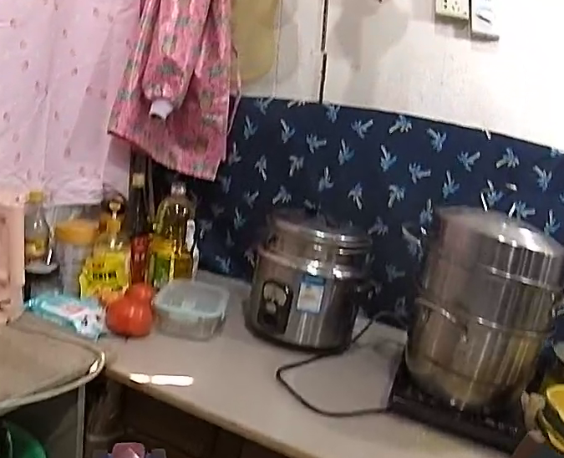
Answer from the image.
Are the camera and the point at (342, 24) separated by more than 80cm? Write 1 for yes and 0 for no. 1
